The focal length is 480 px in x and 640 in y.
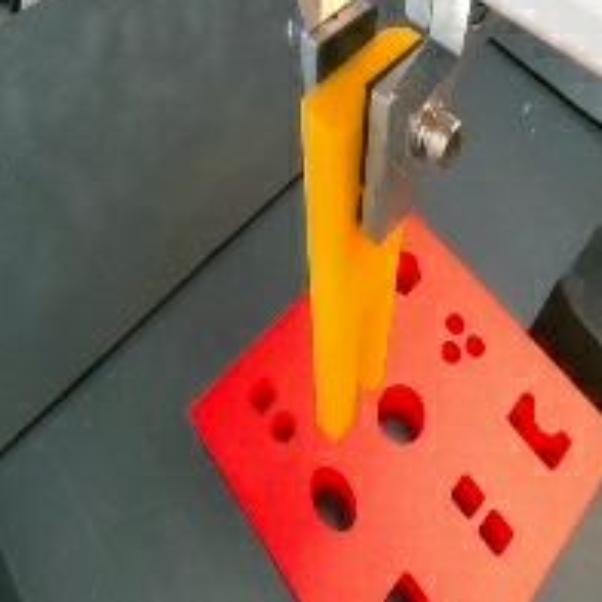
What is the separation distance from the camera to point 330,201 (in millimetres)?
141

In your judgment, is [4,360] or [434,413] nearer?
[434,413]

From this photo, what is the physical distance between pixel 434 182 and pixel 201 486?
1.061 feet

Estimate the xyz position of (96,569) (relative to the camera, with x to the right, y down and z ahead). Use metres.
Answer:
(-0.153, 0.152, 0.373)

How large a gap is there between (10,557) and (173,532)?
0.12 metres

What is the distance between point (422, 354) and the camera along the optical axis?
373 millimetres

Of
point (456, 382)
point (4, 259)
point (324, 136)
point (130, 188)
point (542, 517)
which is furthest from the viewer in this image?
point (130, 188)

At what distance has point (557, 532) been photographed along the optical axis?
31.8 cm

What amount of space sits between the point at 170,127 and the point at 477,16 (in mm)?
379

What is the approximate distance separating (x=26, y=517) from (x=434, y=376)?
0.33 m

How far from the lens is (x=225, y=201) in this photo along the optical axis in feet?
1.55

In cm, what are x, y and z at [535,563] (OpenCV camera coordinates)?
(15.6, 13.1, 31.2)

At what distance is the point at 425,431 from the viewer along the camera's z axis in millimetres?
350

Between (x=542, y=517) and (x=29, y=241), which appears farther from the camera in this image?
(x=29, y=241)

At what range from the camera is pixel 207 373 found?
1.417 feet

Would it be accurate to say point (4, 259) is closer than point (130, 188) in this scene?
Yes

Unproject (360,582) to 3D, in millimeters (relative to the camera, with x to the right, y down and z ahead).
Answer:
(39, 137, 314)

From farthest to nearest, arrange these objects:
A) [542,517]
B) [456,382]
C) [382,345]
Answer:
1. [456,382]
2. [542,517]
3. [382,345]

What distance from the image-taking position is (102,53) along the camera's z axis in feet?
1.32

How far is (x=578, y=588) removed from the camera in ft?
1.14

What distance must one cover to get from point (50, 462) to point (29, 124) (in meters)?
0.20

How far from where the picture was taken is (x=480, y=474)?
336 millimetres

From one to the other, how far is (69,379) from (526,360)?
0.38 m
